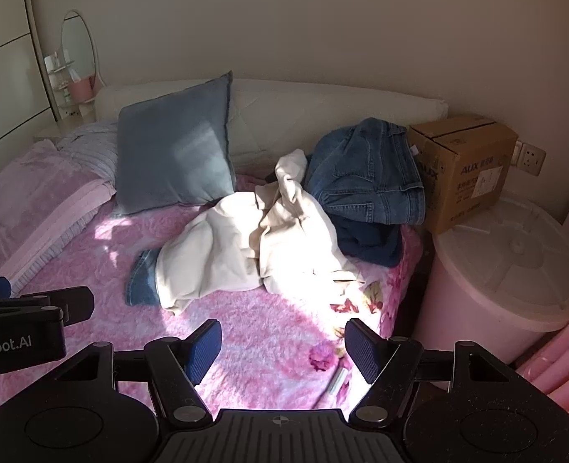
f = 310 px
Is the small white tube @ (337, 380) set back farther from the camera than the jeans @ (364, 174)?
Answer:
no
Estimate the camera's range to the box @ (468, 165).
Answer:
Around 59.0 cm.
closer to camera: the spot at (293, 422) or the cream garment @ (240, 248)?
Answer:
The spot at (293, 422), it seems.
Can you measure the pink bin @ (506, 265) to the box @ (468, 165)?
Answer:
Roughly 26.4 cm in a straight line.
